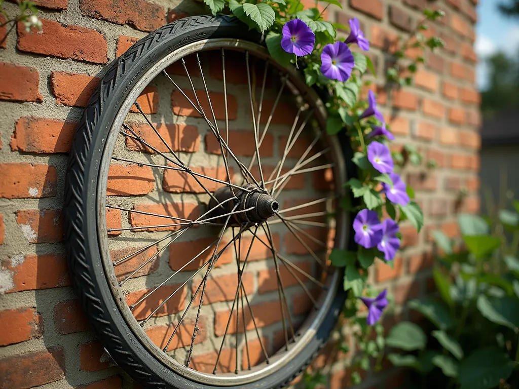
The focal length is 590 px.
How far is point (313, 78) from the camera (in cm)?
108.1
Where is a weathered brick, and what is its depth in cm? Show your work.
Position in the image: (64, 42)
Opposite edges: (18, 35), (106, 47)
Size in pixels = √((106 - 18)² + (47 - 35)²) = 89 px
Physical size ≈ 13.3 cm
Depth = focal length · physical size / size in pixels = 590 · 13.3 / 89 = 88.2 cm
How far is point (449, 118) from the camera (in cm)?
161.6
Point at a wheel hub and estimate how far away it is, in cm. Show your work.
Position in the image: (246, 204)
Opposite edges: (209, 203), (279, 206)
Size in pixels = √((279 - 209)² + (206 - 203)²) = 70 px
Physical size ≈ 11.5 cm
Depth = focal length · physical size / size in pixels = 590 · 11.5 / 70 = 96.9 cm
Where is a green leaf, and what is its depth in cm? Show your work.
Position in the image: (433, 311)
Opposite edges: (411, 300), (453, 324)
Size in pixels = √((453 - 411)² + (324 - 300)²) = 48 px
Physical size ≈ 11.9 cm
Depth = focal length · physical size / size in pixels = 590 · 11.9 / 48 = 146.3 cm
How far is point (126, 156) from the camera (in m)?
0.95
